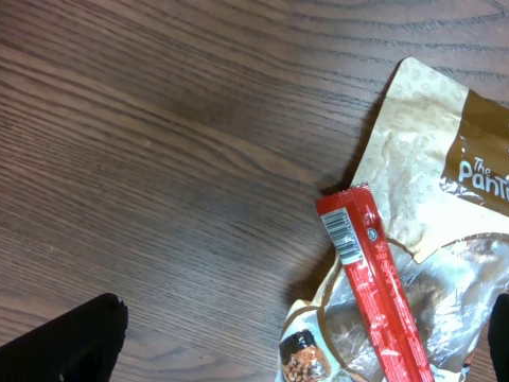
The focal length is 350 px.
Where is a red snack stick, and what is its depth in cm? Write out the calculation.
Location: (348, 210)
Endpoints: (357, 298), (399, 281)
Span in pixels = √((399 − 357)² + (298 − 281)²) = 45 px
True span ≈ 2.7 cm
Depth = focal length × true span ÷ span in pixels = 350 × 2.7 ÷ 45 = 21.0 cm
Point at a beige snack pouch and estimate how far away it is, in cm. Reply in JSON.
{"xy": [489, 186], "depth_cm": 19.3}
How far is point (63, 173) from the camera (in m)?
0.217
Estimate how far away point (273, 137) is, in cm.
20.9
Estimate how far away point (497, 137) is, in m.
0.197
